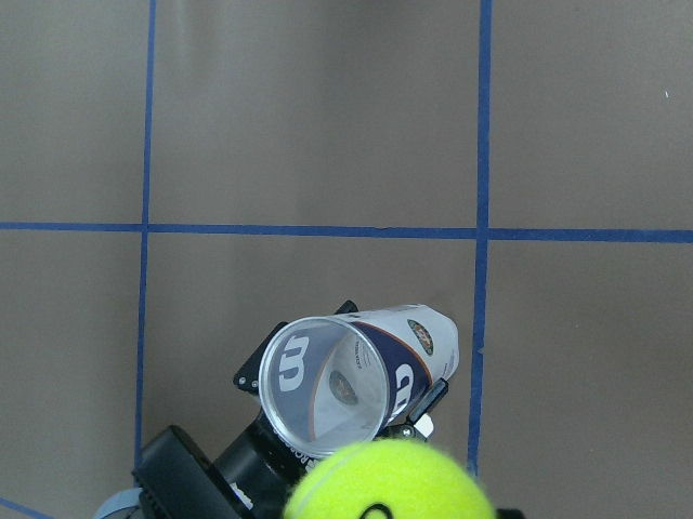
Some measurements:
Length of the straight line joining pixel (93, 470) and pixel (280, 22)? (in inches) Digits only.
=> 23.5
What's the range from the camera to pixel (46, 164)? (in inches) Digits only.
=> 27.0
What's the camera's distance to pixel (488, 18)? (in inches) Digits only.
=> 17.3
